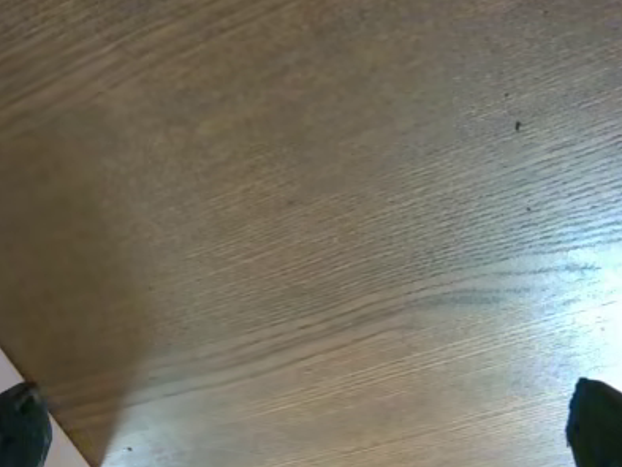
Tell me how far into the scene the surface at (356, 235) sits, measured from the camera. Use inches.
10.1
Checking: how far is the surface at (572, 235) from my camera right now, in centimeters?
25.3
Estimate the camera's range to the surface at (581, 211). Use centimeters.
24.8
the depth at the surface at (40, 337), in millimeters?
291
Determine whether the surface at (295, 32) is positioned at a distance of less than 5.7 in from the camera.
No.
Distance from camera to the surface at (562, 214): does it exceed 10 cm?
Yes.
